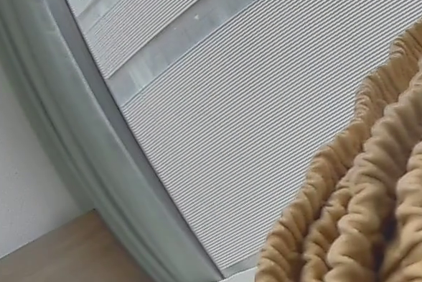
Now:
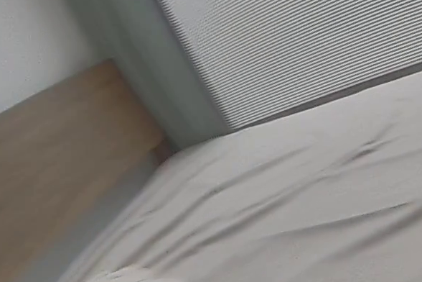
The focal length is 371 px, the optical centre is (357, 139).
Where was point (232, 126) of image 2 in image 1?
[220, 274]
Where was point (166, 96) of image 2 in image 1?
[151, 246]
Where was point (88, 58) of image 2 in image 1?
[71, 210]
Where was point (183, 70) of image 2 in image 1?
[166, 218]
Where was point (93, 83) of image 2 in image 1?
[77, 236]
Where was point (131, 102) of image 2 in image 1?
[117, 254]
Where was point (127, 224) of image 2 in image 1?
out of view
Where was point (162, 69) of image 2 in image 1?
[145, 219]
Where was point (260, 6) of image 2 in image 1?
[237, 147]
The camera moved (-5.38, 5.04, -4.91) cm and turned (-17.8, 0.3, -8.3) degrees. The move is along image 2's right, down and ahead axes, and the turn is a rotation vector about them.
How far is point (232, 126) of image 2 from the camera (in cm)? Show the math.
Match in image 1: (220, 274)
Lens distortion: too large to triangulate
Depth by eye ≈ 146.0 cm
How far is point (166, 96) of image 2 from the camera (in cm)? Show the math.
Match in image 1: (151, 246)
Lens distortion: too large to triangulate
Depth by eye ≈ 133.6 cm
